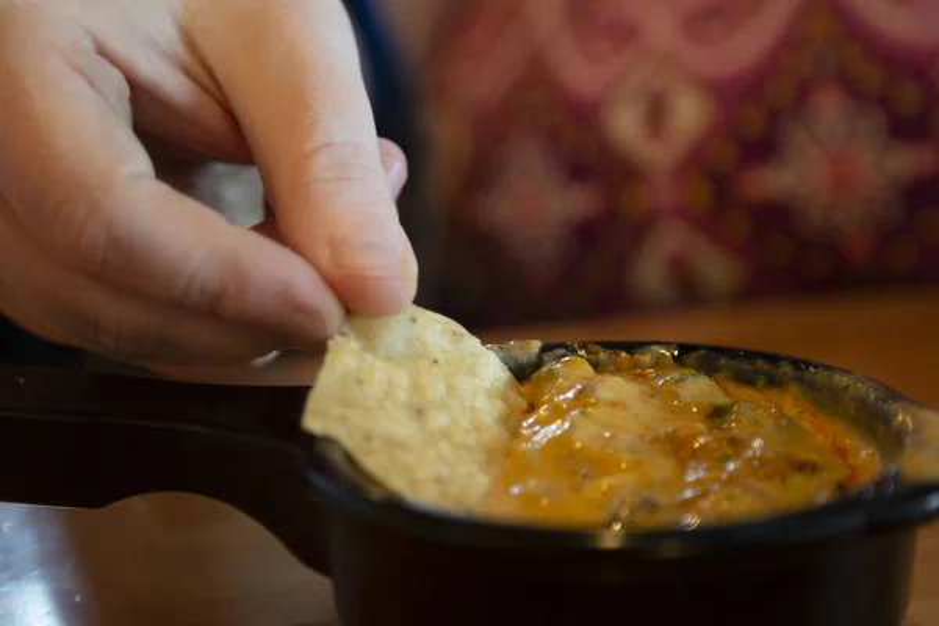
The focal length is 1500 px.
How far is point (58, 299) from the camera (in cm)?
37.5
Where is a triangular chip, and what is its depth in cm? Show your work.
Location: (417, 406)
Edges: (330, 341), (492, 462)
Apparent size = sqrt((492 - 330)^2 + (462 - 341)^2) = 202 px
Actual size: about 3.9 cm
Distance = focal length * actual size / apparent size = 1500 * 3.9 / 202 = 29.0 cm
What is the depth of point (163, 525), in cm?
35.0
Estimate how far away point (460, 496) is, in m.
0.264
